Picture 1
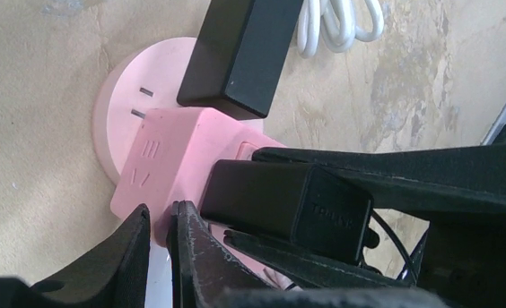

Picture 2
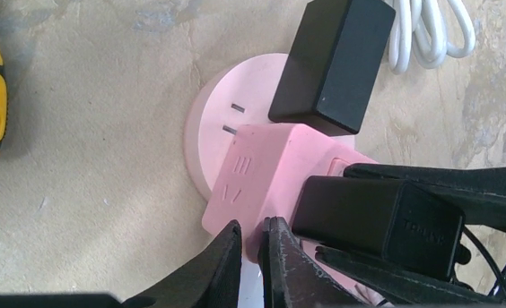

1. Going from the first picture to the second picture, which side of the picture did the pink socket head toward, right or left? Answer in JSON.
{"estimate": "right"}
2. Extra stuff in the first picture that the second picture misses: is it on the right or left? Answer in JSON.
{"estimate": "right"}
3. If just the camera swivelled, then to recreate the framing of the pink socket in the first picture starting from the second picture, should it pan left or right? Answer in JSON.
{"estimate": "right"}
